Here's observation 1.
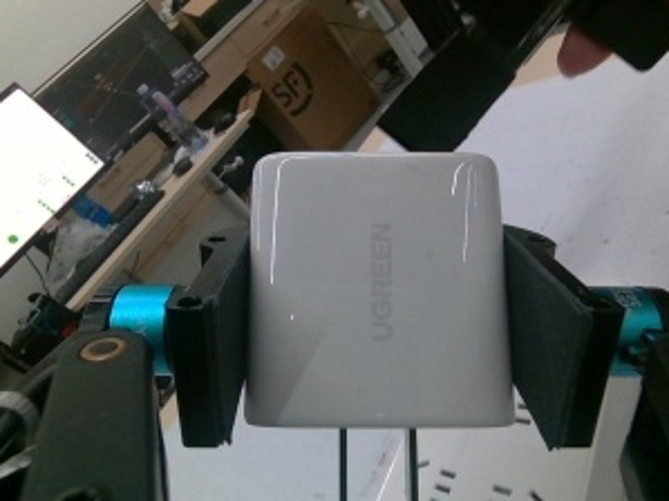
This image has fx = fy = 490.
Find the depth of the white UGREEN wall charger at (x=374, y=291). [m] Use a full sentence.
From the lens, the white UGREEN wall charger at (x=374, y=291) is about 0.08 m away.
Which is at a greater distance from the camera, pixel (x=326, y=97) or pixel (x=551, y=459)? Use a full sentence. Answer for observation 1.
Of pixel (x=326, y=97) and pixel (x=551, y=459), the one with the larger depth is pixel (x=326, y=97).
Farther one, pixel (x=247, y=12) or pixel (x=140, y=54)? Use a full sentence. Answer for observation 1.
As for pixel (x=247, y=12) and pixel (x=140, y=54), the farther away is pixel (x=247, y=12).
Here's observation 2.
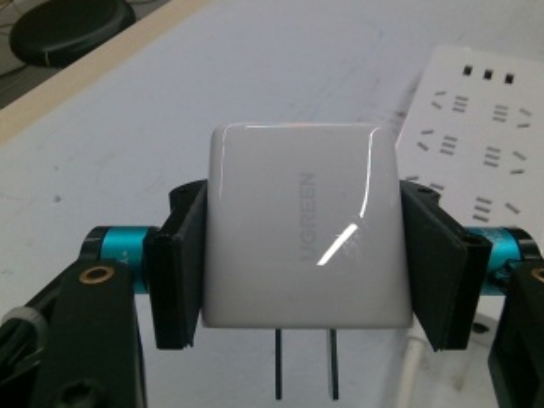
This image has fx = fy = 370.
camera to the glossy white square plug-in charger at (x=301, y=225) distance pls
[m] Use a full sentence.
The camera sees the glossy white square plug-in charger at (x=301, y=225) at a depth of 0.08 m.
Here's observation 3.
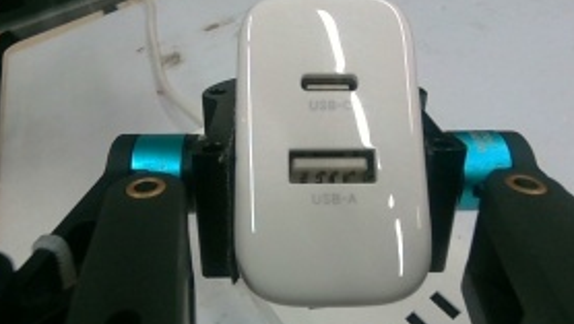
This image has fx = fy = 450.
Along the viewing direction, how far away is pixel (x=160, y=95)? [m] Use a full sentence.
Judging by eye, pixel (x=160, y=95) is 0.40 m from the camera.
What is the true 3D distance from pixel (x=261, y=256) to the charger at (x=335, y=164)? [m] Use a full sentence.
From pixel (x=261, y=256) to the charger at (x=335, y=164) it is 0.02 m.
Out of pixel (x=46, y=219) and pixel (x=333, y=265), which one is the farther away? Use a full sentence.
Of the two, pixel (x=46, y=219) and pixel (x=333, y=265), the farther is pixel (x=46, y=219).
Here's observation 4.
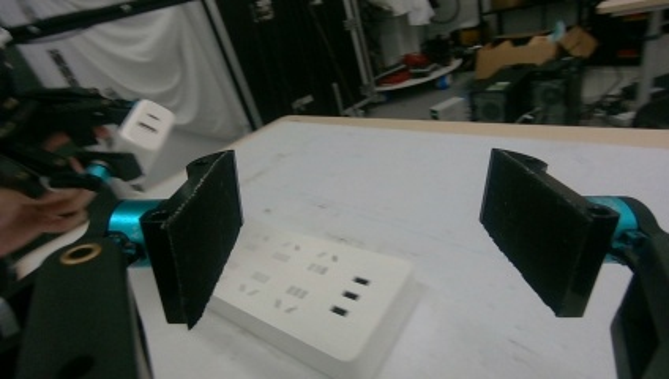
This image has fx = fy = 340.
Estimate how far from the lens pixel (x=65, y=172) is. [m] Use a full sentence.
Pixel (x=65, y=172) appears at a camera distance of 0.24 m.
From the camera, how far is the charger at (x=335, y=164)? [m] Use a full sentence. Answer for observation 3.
The depth of the charger at (x=335, y=164) is 0.09 m.
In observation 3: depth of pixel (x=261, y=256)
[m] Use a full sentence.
The distance between the camera and pixel (x=261, y=256) comes out to 0.08 m.
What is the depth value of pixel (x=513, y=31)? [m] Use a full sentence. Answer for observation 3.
Judging by eye, pixel (x=513, y=31) is 0.37 m from the camera.
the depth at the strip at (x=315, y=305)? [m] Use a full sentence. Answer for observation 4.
In camera coordinates, the strip at (x=315, y=305) has a depth of 0.23 m.
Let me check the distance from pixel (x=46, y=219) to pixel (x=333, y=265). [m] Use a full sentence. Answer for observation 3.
The distance from pixel (x=46, y=219) to pixel (x=333, y=265) is 0.29 m.
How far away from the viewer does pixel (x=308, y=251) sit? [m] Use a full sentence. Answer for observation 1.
The camera is separated from pixel (x=308, y=251) by 0.08 m.
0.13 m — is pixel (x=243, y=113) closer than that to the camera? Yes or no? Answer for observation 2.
no
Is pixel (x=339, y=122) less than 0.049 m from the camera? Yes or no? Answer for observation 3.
no
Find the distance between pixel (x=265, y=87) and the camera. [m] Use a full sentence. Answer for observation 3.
The distance from the camera to pixel (x=265, y=87) is 0.09 m.
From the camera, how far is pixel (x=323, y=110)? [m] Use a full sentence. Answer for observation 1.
From where the picture was taken, pixel (x=323, y=110) is about 2.65 m away.
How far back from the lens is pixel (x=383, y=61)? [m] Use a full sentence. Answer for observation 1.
Judging by eye, pixel (x=383, y=61) is 3.02 m from the camera.
